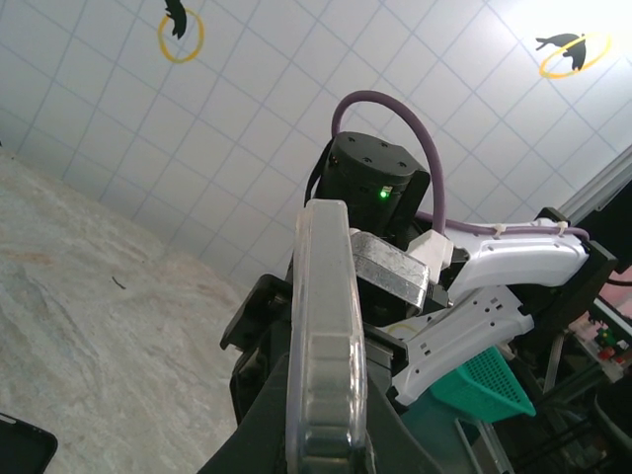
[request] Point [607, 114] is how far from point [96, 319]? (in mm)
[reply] about 889 mm
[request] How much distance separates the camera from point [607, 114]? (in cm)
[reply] about 68.9 cm
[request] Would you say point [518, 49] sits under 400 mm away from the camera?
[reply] no
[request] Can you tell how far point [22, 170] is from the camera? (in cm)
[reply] about 58.7 cm
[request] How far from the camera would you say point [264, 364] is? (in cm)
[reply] about 20.5 cm
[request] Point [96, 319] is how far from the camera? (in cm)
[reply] about 47.9 cm
